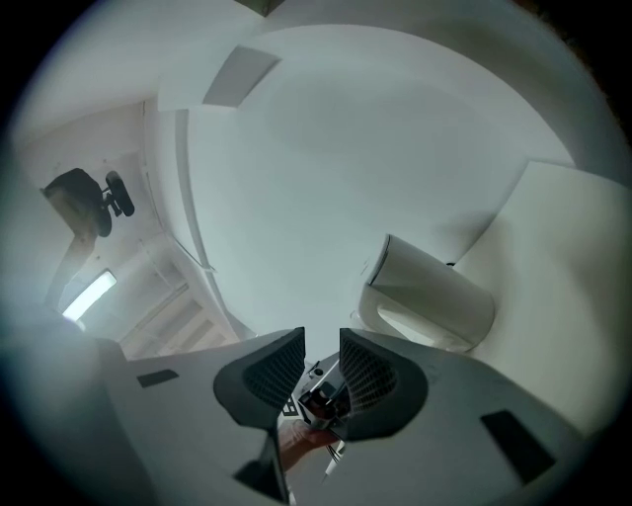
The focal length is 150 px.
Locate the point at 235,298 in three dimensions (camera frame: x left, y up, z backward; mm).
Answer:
(830, -429, -1306)

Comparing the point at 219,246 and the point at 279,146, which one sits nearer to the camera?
the point at 279,146

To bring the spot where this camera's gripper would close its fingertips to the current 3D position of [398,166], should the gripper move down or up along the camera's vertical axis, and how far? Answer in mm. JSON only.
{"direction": "up", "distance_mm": 261}

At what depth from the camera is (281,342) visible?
8.2cm

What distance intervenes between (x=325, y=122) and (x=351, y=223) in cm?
28.8

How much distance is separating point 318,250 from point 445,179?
43.5 cm

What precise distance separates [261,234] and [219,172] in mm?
350

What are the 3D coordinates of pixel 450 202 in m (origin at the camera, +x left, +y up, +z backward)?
(-0.311, 0.127, -0.281)

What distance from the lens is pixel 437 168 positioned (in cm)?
26.0

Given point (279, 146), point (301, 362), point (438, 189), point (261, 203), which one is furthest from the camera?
point (261, 203)

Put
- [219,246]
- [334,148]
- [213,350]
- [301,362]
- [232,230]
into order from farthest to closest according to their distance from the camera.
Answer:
[219,246] → [232,230] → [334,148] → [301,362] → [213,350]

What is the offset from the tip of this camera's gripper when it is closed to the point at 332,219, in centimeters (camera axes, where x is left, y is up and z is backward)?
(-4.2, 16.1, -34.5)

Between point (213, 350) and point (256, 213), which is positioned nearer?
point (213, 350)

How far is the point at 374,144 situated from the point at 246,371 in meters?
0.427

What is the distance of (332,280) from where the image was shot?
1.933 ft

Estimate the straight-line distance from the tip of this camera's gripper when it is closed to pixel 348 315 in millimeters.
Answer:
628

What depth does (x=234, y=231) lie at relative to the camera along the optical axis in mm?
715

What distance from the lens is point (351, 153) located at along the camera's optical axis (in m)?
0.329

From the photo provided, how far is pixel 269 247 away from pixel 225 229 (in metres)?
0.328

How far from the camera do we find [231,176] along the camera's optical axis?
531 mm

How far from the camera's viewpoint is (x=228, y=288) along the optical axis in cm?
123.2

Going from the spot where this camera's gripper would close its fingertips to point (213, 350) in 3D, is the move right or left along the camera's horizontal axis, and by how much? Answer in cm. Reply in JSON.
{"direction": "left", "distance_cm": 5.0}

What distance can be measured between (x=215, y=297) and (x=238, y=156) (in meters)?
1.612

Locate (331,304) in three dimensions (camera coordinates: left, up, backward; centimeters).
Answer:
(-4.8, -23.5, -68.1)

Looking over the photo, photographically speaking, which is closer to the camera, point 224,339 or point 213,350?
point 213,350

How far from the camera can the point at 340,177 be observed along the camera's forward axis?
1.224ft

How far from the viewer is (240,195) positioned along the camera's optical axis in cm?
56.3
